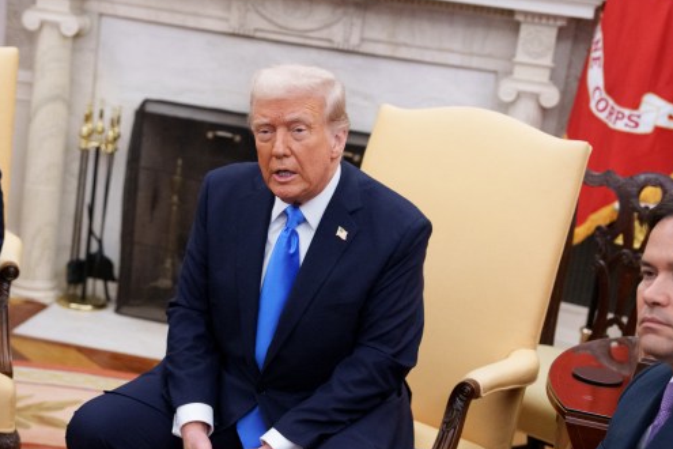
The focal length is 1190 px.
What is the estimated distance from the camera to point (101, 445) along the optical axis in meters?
2.60

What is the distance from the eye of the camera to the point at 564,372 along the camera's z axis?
8.77ft

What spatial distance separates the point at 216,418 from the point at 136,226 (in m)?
2.73

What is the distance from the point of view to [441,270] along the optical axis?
3.08 metres

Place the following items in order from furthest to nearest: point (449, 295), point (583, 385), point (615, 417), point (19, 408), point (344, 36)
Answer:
point (344, 36) > point (19, 408) > point (449, 295) > point (583, 385) > point (615, 417)

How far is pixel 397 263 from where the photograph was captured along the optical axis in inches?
105

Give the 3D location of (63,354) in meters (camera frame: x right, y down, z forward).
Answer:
(-1.09, 0.52, 4.68)

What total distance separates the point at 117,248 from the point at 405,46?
1.63 meters

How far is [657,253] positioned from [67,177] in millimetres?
3961

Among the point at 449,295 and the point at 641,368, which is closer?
the point at 641,368

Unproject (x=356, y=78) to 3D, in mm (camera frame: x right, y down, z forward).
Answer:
(87, -627, 5136)

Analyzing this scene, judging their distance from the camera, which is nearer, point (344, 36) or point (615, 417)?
point (615, 417)

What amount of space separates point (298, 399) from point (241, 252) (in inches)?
14.2

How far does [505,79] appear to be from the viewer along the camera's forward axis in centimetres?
489

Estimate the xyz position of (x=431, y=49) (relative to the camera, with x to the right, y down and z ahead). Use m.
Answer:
(0.40, -0.73, 5.04)

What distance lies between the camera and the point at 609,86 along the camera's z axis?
4.54 m

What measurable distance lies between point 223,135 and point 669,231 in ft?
11.2

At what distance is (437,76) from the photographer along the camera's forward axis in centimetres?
507

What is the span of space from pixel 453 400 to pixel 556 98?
243cm

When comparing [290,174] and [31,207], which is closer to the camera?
[290,174]

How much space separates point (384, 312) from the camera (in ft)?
8.68

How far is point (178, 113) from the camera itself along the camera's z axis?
17.0ft

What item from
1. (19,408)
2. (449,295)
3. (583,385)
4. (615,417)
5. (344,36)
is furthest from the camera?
(344,36)
